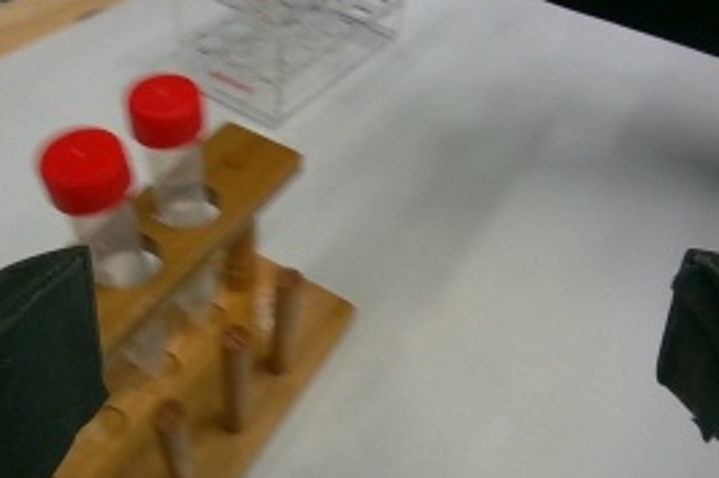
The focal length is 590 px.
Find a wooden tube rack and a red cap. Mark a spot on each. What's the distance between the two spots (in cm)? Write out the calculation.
Wooden tube rack: at (112, 465), depth: about 20.5 cm
Red cap: at (166, 120), depth: about 15.3 cm
Gap across the image: about 11.5 cm
Depth gap = 20.5 - 15.3 = 5.2 cm
Distance = sqrt(gap across the image^2 + depth gap^2) = sqrt(11.5^2 + 5.2^2) = 12.6 cm
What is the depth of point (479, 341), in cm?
27.3
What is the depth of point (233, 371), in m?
0.18
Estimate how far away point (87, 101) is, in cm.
36.9
